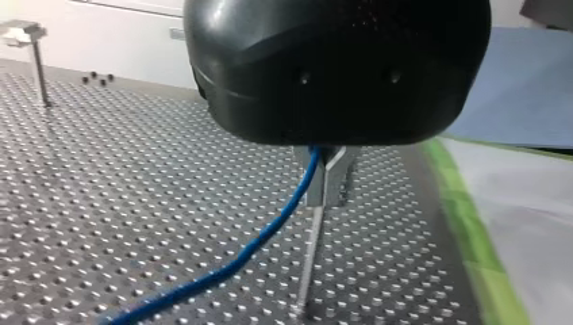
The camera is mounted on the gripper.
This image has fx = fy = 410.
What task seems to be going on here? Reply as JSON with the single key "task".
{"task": "probably routing a blue cable through a holder on a post"}
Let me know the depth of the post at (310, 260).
Approximately 0.302m.
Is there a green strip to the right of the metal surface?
Yes, a green strip runs along the right side of the metal surface.
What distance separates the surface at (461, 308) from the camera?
Approximately 0.355m.
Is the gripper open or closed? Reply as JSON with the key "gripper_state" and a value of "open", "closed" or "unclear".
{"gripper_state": "unclear"}
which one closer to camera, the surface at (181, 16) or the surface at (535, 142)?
The surface at (535, 142).
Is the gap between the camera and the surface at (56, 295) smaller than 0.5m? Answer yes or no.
Yes.
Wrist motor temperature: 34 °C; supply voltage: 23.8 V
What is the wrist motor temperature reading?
34 °C
